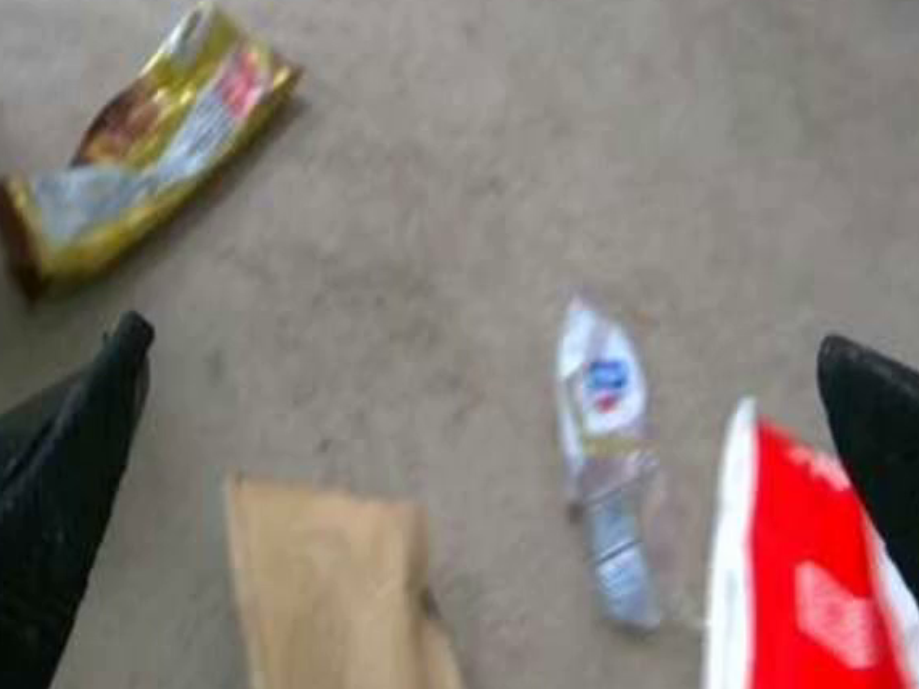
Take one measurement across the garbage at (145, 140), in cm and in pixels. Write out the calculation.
Real size ≈ 15.8 cm
Edges: (7, 252), (266, 45)
Size in the image = √((266 − 7)² + (252 − 45)²) = 332 px
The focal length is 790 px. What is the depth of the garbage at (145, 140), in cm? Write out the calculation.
Depth = focal length × real size ÷ size in the image = 790 × 15.8 ÷ 332 = 37.6 cm
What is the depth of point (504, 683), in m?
0.263
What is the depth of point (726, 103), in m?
0.501
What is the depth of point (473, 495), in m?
0.301
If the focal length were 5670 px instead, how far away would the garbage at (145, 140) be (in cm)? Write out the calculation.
Depth = focal length × real size ÷ size in the image = 5670 × 15.8 ÷ 332 = 269.8 cm
